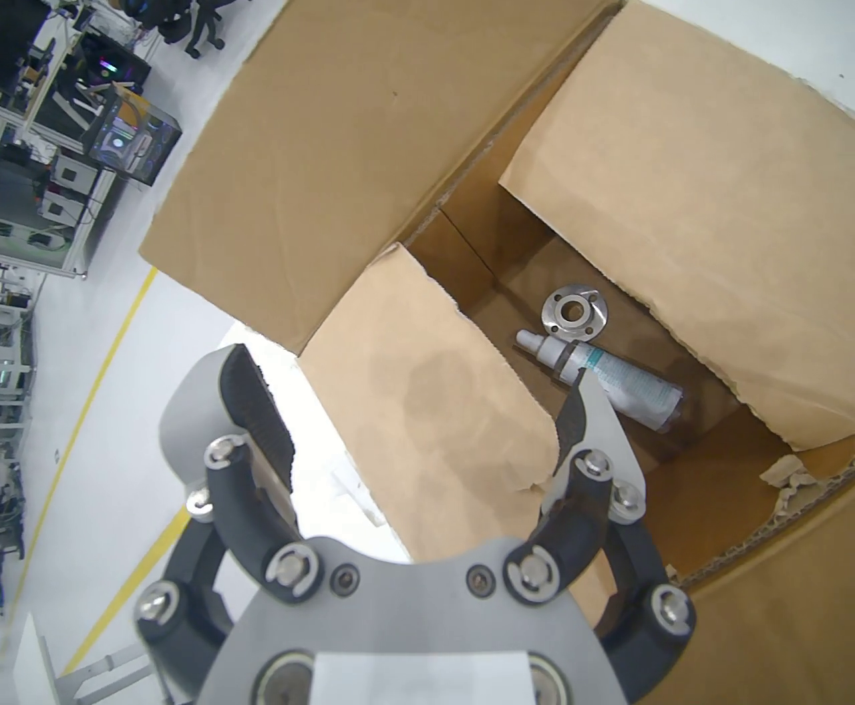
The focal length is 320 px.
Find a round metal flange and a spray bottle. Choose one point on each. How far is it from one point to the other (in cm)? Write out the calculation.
Round metal flange: pixel (574, 312), depth ≈ 30.0 cm
Spray bottle: pixel (636, 392), depth ≈ 24.4 cm
Difference across the image ≈ 7.4 cm
Depth difference = 30.0 - 24.4 = 5.6 cm
Total distance = sqrt(difference across the image^2 + depth difference^2) = sqrt(7.4^2 + 5.6^2) = 9.3 cm
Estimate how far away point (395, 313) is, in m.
0.199
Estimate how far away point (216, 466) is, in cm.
7.4
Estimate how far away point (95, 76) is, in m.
2.173
